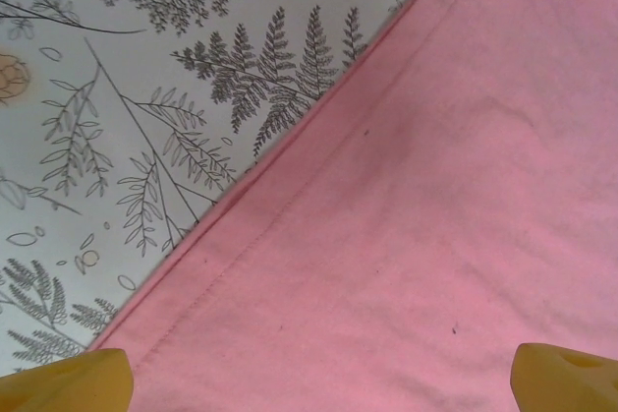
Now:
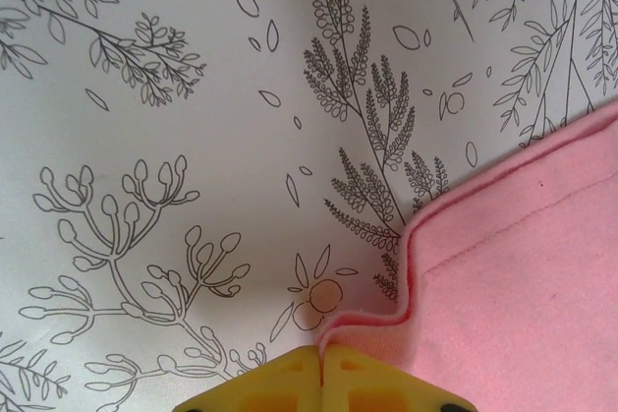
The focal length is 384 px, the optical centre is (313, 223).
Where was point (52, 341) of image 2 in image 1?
out of view
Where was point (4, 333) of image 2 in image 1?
out of view
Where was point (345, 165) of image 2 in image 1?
[19, 340]
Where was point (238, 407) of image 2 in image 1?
on the gripper
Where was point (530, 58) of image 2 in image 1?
[137, 200]
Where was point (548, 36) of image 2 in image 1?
[144, 180]
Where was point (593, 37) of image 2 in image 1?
[185, 162]
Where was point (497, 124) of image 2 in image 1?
[137, 253]
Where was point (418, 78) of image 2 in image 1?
[47, 258]
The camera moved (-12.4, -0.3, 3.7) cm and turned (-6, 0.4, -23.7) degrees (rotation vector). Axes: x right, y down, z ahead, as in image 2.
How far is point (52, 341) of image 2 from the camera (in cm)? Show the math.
In image 1: out of view, so can't triangulate
Depth by eye: about 9.3 cm
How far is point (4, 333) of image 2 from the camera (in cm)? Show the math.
In image 1: out of view, so can't triangulate
Depth by eye: about 9.0 cm
